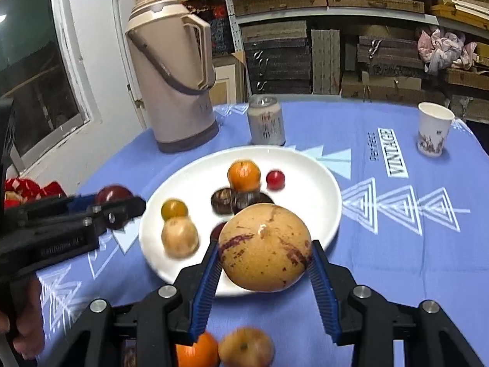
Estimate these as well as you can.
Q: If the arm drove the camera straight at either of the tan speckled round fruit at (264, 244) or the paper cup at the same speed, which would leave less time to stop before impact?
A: the tan speckled round fruit
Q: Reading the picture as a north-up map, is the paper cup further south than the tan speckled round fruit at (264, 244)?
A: no
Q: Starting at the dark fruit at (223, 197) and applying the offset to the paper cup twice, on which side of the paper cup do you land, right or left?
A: right
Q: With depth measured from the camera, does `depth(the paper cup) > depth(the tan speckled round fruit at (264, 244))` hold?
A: yes
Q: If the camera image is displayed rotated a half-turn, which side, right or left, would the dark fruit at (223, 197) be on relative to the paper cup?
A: right
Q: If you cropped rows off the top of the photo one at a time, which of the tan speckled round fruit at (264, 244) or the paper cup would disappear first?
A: the paper cup
